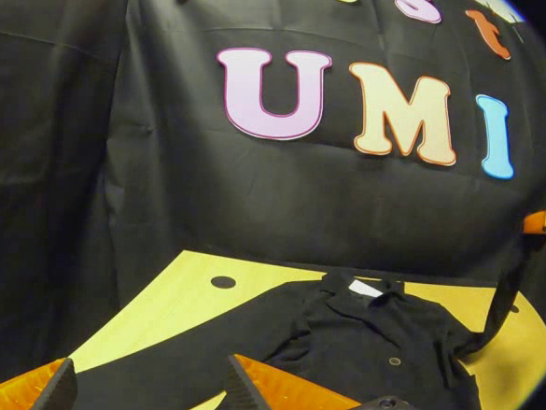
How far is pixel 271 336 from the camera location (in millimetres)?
376

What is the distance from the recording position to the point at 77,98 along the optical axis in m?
0.57

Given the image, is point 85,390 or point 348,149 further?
point 348,149

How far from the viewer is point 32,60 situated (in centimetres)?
38.2

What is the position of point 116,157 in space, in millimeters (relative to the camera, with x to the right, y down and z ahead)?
(-462, -172, 788)

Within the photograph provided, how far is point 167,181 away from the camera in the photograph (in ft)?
2.82

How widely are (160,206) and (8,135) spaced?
54.5 cm

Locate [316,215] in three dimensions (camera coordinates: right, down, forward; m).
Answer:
(0.121, 0.030, 0.799)

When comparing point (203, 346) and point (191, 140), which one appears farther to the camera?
point (191, 140)

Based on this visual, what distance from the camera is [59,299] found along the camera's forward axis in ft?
1.93

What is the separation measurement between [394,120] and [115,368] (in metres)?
0.88

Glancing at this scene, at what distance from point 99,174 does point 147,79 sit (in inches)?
15.20

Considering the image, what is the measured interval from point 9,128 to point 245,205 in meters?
0.62

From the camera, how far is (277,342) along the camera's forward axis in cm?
36.1

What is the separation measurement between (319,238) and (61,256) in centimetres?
69.1

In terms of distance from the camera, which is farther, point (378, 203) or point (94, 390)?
point (378, 203)

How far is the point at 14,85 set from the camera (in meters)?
0.35

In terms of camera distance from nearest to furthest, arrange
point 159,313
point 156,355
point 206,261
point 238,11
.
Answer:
1. point 156,355
2. point 159,313
3. point 206,261
4. point 238,11

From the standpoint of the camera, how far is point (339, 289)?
1.718 feet

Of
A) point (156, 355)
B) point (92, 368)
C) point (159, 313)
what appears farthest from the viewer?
point (159, 313)

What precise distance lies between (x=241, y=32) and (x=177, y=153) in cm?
48.2

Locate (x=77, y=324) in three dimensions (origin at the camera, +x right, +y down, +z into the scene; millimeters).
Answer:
(-556, 422, 678)

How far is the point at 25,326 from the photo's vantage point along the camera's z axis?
444mm
